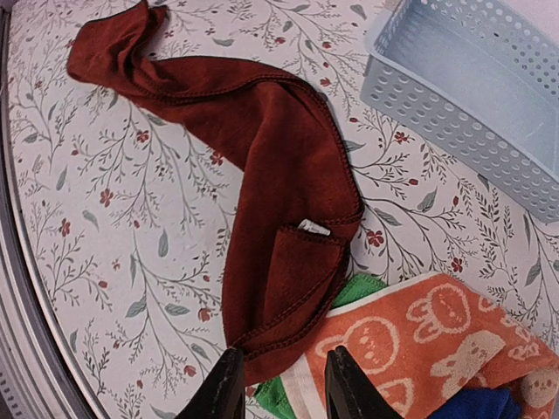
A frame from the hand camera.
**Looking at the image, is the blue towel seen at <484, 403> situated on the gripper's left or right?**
right

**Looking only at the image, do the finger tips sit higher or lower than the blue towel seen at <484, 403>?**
higher

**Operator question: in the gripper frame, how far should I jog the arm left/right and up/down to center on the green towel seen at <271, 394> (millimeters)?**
left by 9mm, down by 147mm

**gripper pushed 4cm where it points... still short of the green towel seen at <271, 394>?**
yes

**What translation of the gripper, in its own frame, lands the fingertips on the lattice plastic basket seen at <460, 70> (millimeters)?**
right by 221mm, up by 116mm, forward by 274mm

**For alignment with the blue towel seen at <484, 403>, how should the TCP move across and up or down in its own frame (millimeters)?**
right by 156mm, down by 117mm

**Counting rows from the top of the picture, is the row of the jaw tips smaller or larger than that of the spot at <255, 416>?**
smaller

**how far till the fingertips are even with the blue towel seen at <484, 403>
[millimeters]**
around 15mm

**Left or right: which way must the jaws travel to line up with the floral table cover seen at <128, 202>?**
left

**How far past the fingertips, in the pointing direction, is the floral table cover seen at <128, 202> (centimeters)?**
around 18cm

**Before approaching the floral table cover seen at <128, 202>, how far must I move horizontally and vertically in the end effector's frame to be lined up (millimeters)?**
left by 150mm, down by 22mm

